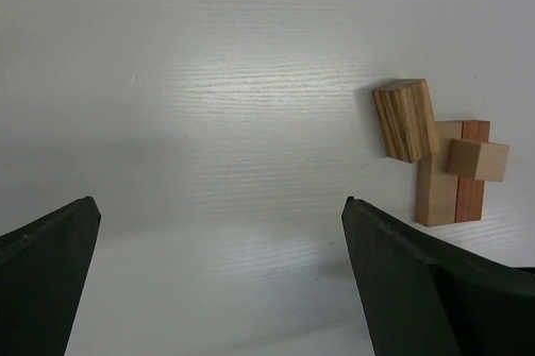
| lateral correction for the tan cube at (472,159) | right |
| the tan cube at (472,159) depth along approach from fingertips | 12 cm |
